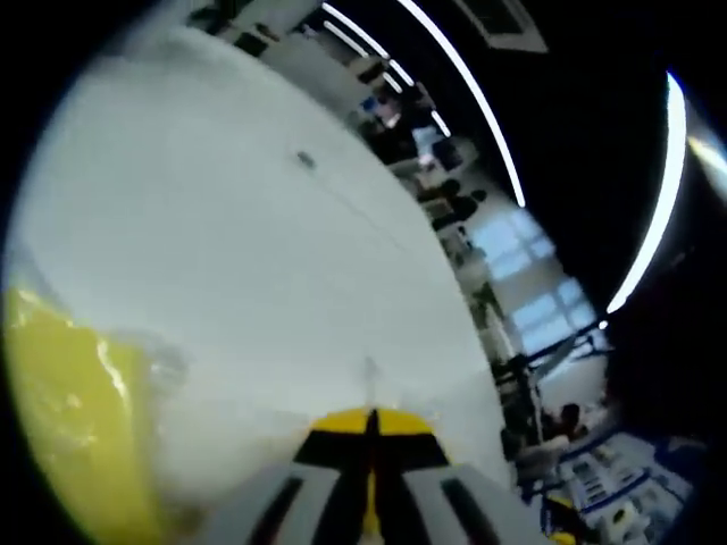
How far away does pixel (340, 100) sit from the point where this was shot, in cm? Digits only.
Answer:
66.5
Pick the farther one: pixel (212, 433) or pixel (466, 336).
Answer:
pixel (466, 336)
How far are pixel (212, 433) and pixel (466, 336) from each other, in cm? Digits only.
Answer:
56.4
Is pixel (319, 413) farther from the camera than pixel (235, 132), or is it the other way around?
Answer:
pixel (235, 132)
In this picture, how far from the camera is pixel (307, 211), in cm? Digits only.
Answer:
23.3
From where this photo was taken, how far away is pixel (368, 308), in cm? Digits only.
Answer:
24.4
